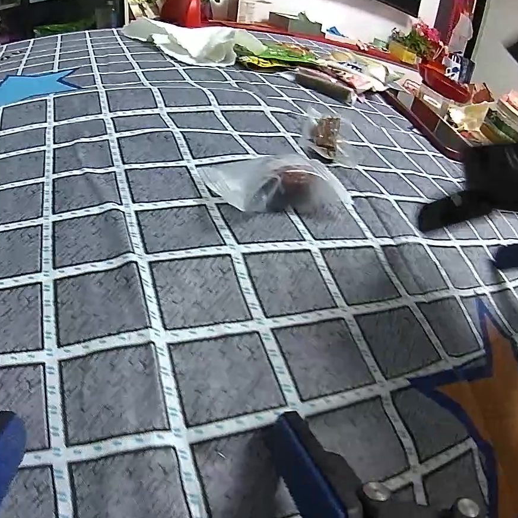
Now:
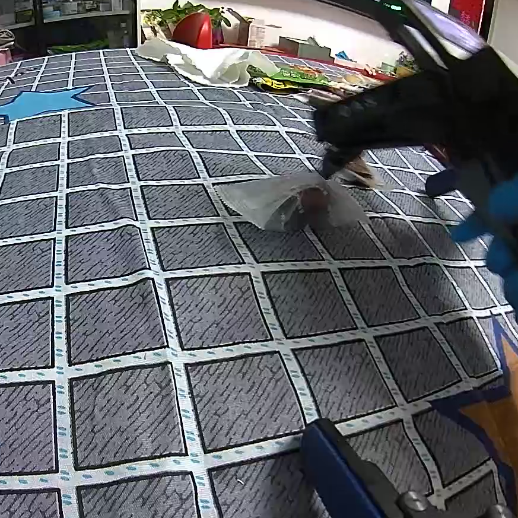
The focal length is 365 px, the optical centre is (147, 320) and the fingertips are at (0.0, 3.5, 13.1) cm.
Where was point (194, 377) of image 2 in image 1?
[177, 356]
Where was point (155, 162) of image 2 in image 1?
[139, 144]
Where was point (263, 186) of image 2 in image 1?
[245, 167]
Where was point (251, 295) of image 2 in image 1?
[232, 276]
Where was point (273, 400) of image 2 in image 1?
[252, 377]
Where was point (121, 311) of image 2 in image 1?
[106, 293]
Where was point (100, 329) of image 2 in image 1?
[87, 311]
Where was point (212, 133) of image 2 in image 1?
[196, 114]
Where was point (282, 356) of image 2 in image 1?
[261, 336]
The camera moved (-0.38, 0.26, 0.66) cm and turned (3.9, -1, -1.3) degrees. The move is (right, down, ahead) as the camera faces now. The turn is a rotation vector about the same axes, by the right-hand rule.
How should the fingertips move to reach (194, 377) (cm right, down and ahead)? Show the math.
Match in image 1: (177, 356)
Lens distortion: too large to triangulate
Estimated depth: about 12.4 cm
Right of the camera = (x - centre x) * depth / focal length = (194 - 147) * 12.4 / 365 = 1.6 cm
Down from the camera = (y - centre y) * depth / focal length = (377 - 320) * 12.4 / 365 = 1.9 cm
From the fingertips = (right, down, depth) - fingertips = (1.6, 1.9, 12.4) - (0.0, 3.5, 13.1) = (1.6, -1.6, -0.7) cm
Between the fingers? maybe
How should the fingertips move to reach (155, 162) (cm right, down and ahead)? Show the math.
Match in image 1: (139, 144)
Lens distortion: too large to triangulate
Estimated depth: about 21.3 cm
Right of the camera: about 0.5 cm
Down from the camera: about -9.9 cm
From the fingertips = (right, down, depth) - fingertips = (0.5, -9.9, 21.3) - (0.0, 3.5, 13.1) = (0.5, -13.4, 8.2) cm
Between the fingers? no
